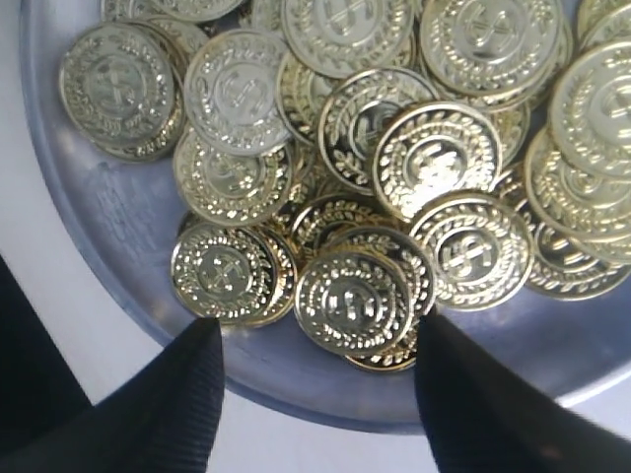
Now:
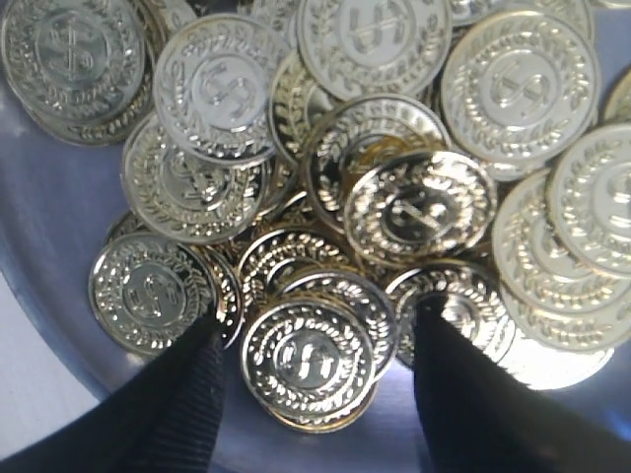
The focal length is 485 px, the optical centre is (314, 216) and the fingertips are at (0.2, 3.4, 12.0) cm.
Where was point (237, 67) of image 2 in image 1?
[247, 72]
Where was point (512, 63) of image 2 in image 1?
[478, 7]
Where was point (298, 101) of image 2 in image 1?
[301, 91]
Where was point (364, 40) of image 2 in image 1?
[340, 24]
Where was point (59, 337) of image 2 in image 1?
[152, 324]
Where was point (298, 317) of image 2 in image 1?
[332, 269]
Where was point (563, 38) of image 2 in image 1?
out of view
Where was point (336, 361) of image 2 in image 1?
[375, 300]
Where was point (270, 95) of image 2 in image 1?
[277, 90]
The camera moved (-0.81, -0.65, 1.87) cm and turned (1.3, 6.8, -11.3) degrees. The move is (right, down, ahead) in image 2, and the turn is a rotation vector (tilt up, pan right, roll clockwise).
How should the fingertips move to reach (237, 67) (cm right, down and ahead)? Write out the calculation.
Match in image 1: (247, 72)
Lens distortion: small
Corrected for the turn = (247, 72) rotated by (-1.3, -6.8, 11.3) degrees = (217, 65)
Shift in x = 217 - 237 = -20 px
Pixels from centre = 217 - 314 = -97 px
Depth = (focal length * move right - pixels from centre * move ahead) / shift = (485 * (-0.81) - (-97) * 1.87) / (-20) = (-392.85 - (-181.39)) / (-20) = -211.46 / (-20) = 10.6 cm
Right of the camera = (x - centre x) * depth / focal length = (237 - 314) * 10.6 / 485 = -1.7 cm
Down from the camera = (y - centre y) * depth / focal length = (67 - 216) * 10.6 / 485 = -3.3 cm
Offset = (right, down, depth) - fingertips = (-1.7, -3.3, 10.6) - (0.2, 3.4, 12.0) = (-1.9, -6.7, -1.4) cm
Between the fingers? no
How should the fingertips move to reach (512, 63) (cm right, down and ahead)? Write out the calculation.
Match in image 1: (478, 7)
Lens distortion: small
Corrected for the turn = (478, 7) rotated by (-1.3, -6.8, 11.3) degrees = (450, 56)
Shift in x = 450 - 512 = -62 px
Pixels from centre = 450 - 314 = 136 px
Depth = (focal length * move right - pixels from centre * move ahead) / shift = (485 * (-0.81) - 136 * 1.87) / (-62) = (-392.85 - 254.32) / (-62) = -647.17 / (-62) = 10.4 cm
Right of the camera = (x - centre x) * depth / focal length = (512 - 314) * 10.4 / 485 = 4.2 cm
Down from the camera = (y - centre y) * depth / focal length = (63 - 216) * 10.4 / 485 = -3.3 cm
Offset = (right, down, depth) - fingertips = (4.2, -3.3, 10.4) - (0.2, 3.4, 12.0) = (4.0, -6.7, -1.6) cm
Between the fingers? no
